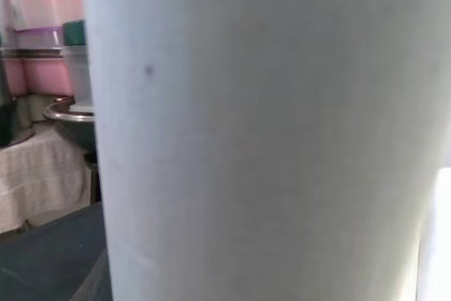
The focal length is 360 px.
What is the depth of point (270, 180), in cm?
4.5
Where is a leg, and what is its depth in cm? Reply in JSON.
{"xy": [271, 198], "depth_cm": 4.6}
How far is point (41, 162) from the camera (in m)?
0.892
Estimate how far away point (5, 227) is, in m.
0.849
